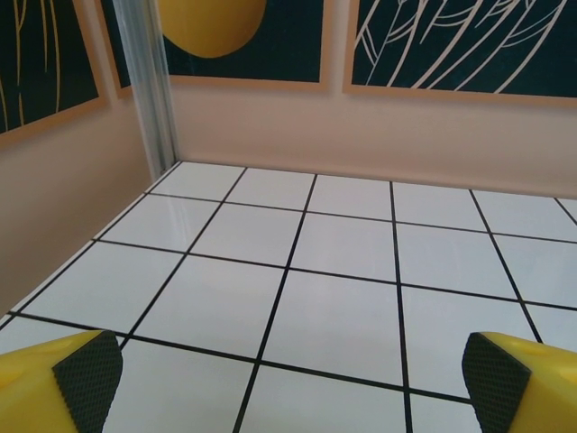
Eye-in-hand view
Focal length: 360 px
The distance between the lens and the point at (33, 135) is 13.3 inches.
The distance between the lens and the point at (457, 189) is 18.0 inches.
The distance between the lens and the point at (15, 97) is 12.6 inches.
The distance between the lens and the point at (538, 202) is 17.0 inches.
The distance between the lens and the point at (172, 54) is 19.1 inches.
